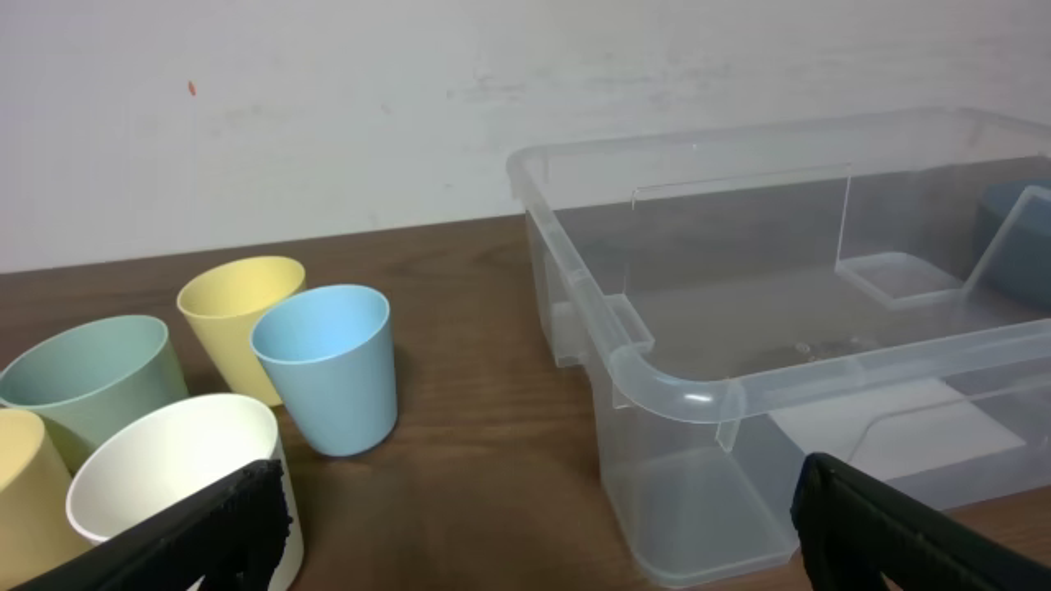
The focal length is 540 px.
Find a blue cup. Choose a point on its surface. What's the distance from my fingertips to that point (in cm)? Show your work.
Where the fingertips would meet: at (523, 485), depth ≈ 9.5 cm
Blue cup: at (352, 353), depth ≈ 28.0 cm
Forward = object depth - fingertip depth = 28.0 - 9.5 = 18.5 cm
Right of the fingertips ≈ -9.2 cm
Down from the fingertips ≈ -0.4 cm
Distance = √(forward² + right² + down²) = √(18.5² + (-9.2)² + (-0.4)²) = 20.7 cm
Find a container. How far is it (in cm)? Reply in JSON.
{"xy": [785, 322], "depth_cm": 41.2}
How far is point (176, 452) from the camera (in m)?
0.248
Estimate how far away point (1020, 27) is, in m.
0.603
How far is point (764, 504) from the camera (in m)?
0.219
